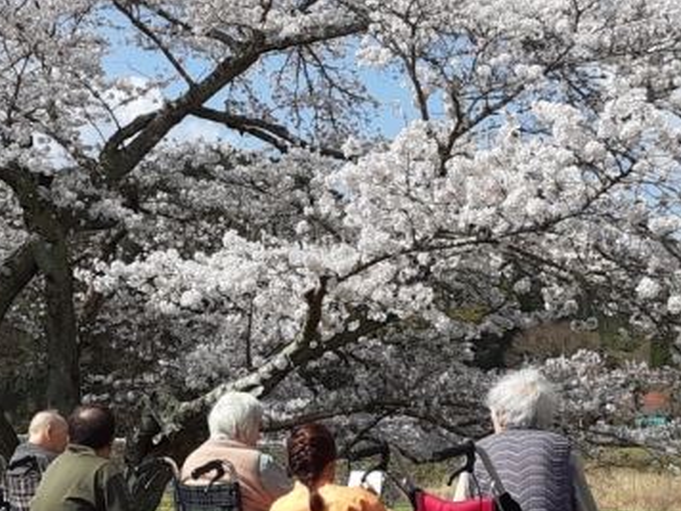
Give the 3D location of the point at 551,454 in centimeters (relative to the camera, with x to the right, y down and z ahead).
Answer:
(65, 61, 400)

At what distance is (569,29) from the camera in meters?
8.01

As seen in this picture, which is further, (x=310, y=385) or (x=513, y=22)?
(x=310, y=385)

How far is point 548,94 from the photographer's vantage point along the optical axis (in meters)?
8.34

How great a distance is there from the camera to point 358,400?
1043 centimetres

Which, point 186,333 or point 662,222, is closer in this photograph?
point 662,222

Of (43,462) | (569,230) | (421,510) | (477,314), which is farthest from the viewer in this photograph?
(477,314)

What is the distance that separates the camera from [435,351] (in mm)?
10362

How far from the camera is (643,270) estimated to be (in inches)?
297

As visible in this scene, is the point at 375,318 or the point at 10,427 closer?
the point at 375,318

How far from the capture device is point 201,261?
9.15 metres

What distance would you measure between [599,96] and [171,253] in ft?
10.0

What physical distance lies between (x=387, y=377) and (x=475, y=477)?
644cm

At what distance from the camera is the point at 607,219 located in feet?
23.9

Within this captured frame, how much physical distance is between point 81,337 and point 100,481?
22.1 ft

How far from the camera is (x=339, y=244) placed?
27.7 feet

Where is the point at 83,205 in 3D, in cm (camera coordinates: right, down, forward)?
(-212, -41, 1042)

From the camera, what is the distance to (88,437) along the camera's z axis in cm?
564

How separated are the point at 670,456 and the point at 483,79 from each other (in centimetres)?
340

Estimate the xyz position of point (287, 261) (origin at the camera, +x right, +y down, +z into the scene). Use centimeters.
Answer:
(-34, 4, 829)

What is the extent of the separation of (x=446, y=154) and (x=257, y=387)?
79.9 inches

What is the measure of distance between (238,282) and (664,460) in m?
3.76

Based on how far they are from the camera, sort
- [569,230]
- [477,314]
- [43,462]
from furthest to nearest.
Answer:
[477,314], [569,230], [43,462]
